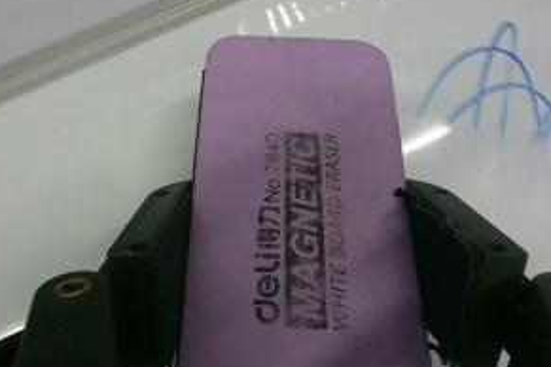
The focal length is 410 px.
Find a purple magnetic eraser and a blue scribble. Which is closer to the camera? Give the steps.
Purple magnetic eraser: at (303, 352), depth: about 7.4 cm
Blue scribble: at (546, 106), depth: about 13.3 cm
Comparison: 7.4 < 13.3
Answer: purple magnetic eraser
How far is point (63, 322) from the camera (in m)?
0.06
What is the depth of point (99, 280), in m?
0.07
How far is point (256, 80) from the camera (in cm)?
9.6
